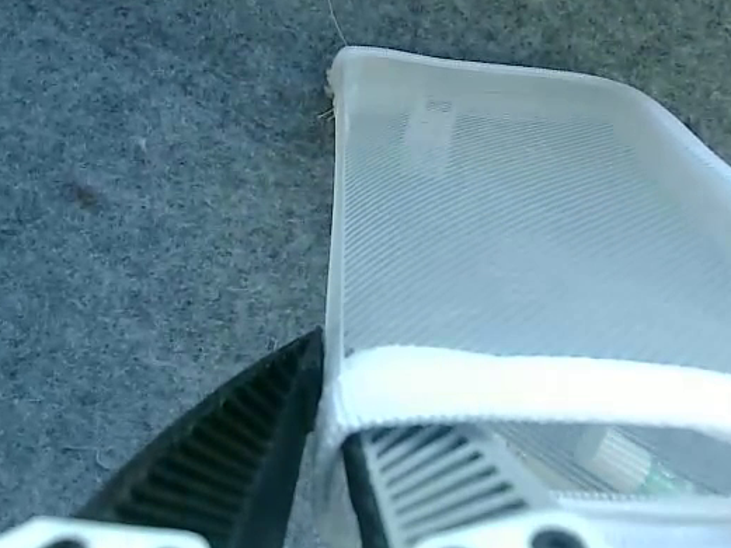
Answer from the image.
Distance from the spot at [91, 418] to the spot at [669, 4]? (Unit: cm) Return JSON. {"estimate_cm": 31.5}
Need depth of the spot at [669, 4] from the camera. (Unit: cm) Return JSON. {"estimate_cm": 29.8}
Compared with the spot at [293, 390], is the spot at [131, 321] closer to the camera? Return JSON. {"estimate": false}
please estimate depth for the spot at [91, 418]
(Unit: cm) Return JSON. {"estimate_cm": 25.0}
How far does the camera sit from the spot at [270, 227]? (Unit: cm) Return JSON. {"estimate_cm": 26.5}
